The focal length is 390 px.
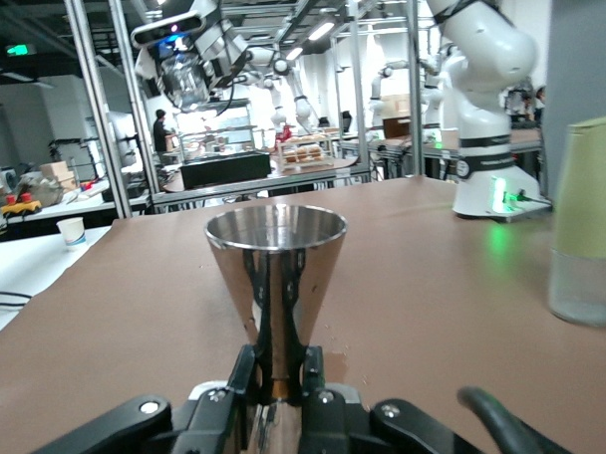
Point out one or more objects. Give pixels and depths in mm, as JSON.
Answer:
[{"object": "cup", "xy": [275, 260], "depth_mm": 107}]

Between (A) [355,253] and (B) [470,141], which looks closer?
(A) [355,253]

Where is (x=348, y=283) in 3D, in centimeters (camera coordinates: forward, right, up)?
(64.9, 7.6, -9.5)

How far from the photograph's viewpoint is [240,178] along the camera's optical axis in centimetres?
212.1

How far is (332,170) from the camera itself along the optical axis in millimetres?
2197

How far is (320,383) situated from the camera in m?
0.131

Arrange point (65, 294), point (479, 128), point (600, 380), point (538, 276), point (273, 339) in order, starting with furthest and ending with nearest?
point (479, 128), point (65, 294), point (538, 276), point (600, 380), point (273, 339)

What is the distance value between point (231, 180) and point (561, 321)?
181.4 centimetres

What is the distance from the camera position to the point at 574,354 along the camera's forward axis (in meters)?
0.402

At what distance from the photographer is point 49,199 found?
2.050m

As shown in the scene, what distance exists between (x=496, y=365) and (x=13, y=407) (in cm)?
53.1

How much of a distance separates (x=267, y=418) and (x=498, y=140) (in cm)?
90.4

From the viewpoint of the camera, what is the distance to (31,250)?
1155 mm

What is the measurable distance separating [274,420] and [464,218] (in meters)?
0.899

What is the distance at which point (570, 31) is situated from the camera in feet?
4.926

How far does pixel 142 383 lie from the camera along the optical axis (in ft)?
1.447

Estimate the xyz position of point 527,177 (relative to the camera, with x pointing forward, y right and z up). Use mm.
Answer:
(931, 545, 120)

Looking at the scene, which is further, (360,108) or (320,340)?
(360,108)
